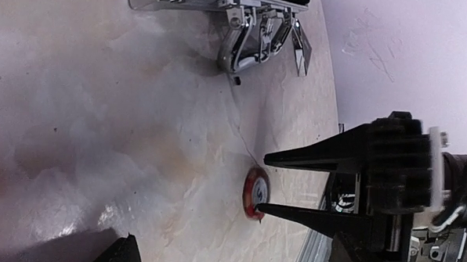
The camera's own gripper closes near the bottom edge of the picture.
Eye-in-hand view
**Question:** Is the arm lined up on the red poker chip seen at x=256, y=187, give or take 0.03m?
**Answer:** No.

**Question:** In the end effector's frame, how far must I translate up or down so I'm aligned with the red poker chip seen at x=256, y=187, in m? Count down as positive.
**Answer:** 0.050

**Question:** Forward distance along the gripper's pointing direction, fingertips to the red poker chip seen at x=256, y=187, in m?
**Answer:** 0.095

